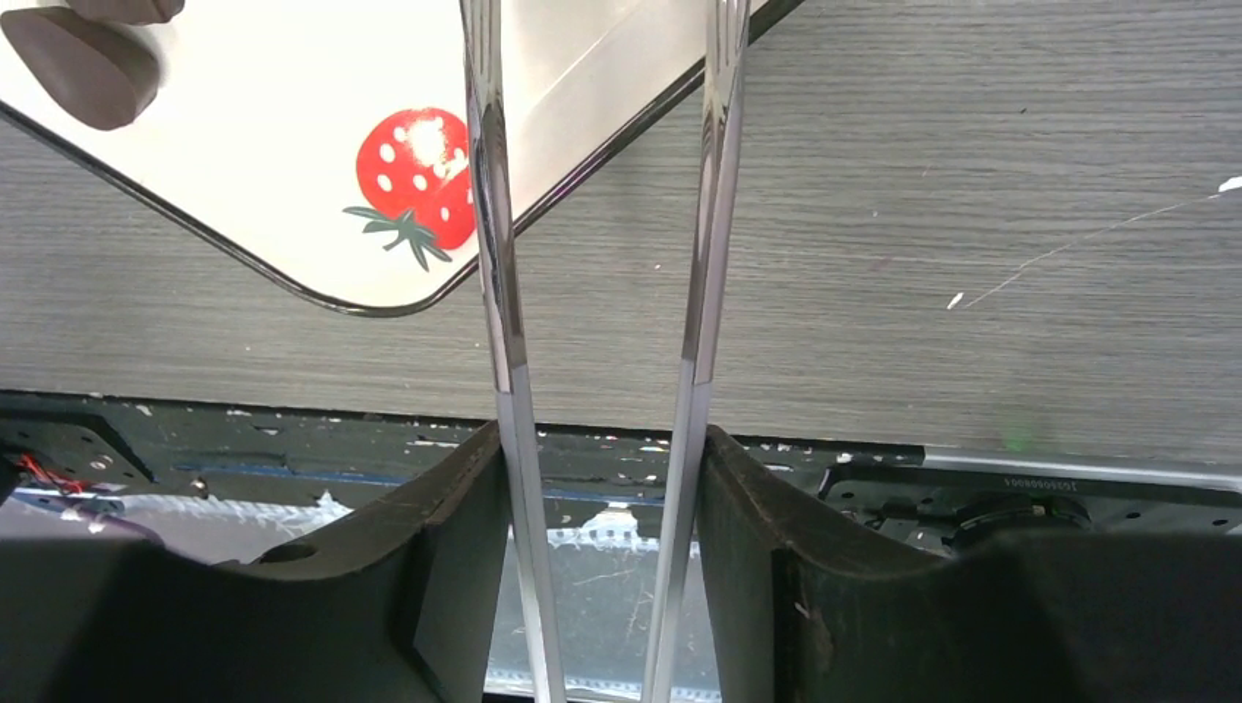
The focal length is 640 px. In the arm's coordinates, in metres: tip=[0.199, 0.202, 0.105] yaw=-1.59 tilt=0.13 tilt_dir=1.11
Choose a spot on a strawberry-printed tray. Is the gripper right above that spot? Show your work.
Strawberry-printed tray: pixel (290, 147)
Going straight down, the gripper lands at: (638, 202)
Error right in the picture ≈ -0.114 m
Error up in the picture ≈ 0.018 m
Picture right, in the arm's axes = (cos(yaw), sin(yaw)) = (cos(-1.59), sin(-1.59)) = (-0.019, -1.000)
Picture up, in the arm's axes = (-sin(yaw), cos(yaw)) = (1.000, -0.019)
Move = error right × picture right + error up × picture up = -0.114 × (-0.019, -1.000) + 0.018 × (1.000, -0.019) = (0.020, 0.114) m
New position = tip + move = (0.199, 0.202) + (0.020, 0.114) = (0.219, 0.316) m
Length of the move = √(0.020² + 0.114²) = 0.116 m
Lined up (within 0.02 m)? 0.116 ≥ 0.02, so no
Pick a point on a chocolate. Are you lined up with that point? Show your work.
Chocolate: pixel (93, 66)
Going straight down, the gripper lands at: (638, 202)
Error right in the picture ≈ -0.149 m
Error up in the picture ≈ 0.051 m
Picture right, in the arm's axes = (cos(yaw), sin(yaw)) = (cos(-1.59), sin(-1.59)) = (-0.019, -1.000)
Picture up, in the arm's axes = (-sin(yaw), cos(yaw)) = (1.000, -0.019)
Move = error right × picture right + error up × picture up = -0.149 × (-0.019, -1.000) + 0.051 × (1.000, -0.019) = (0.054, 0.148) m
New position = tip + move = (0.199, 0.202) + (0.054, 0.148) = (0.253, 0.350) m
Length of the move = √(0.054² + 0.148²) = 0.158 m
Lined up (within 0.02 m)? 0.158 ≥ 0.02, so no
